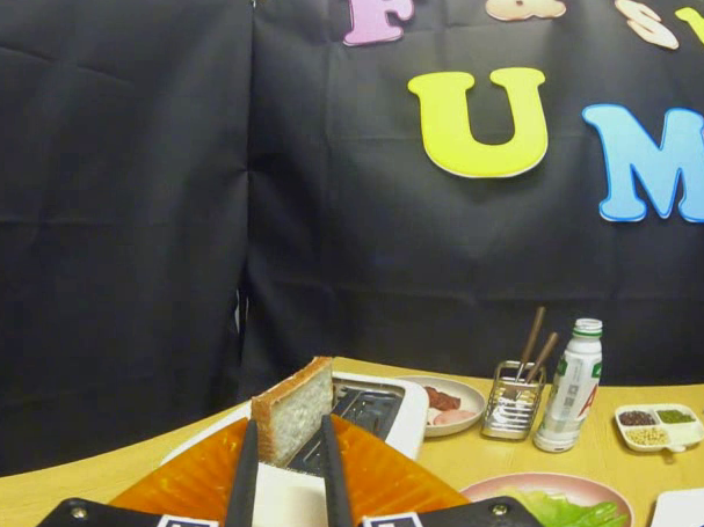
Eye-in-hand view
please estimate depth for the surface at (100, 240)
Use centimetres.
Roughly 63.7 centimetres
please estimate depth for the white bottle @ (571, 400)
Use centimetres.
Roughly 38.9 centimetres
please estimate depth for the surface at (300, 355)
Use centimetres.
Roughly 95.4 centimetres
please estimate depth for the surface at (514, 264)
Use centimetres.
Roughly 75.2 centimetres
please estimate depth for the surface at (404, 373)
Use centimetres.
Roughly 78.9 centimetres
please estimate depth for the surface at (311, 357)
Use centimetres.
Roughly 94.3 centimetres
